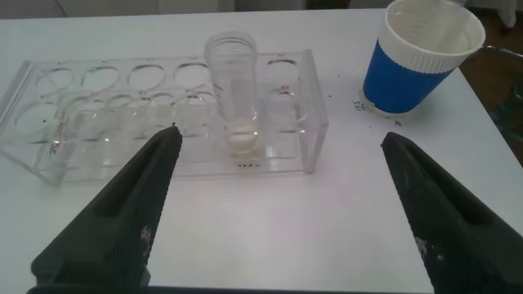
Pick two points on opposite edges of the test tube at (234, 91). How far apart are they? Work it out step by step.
True size ≈ 2.8 cm
Opposite edges: (215, 92), (256, 91)
Size in pixels = √((256 - 215)² + (92 - 91)²) = 41 px
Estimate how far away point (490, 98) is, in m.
1.18
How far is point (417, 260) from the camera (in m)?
0.21
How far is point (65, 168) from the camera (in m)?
0.24
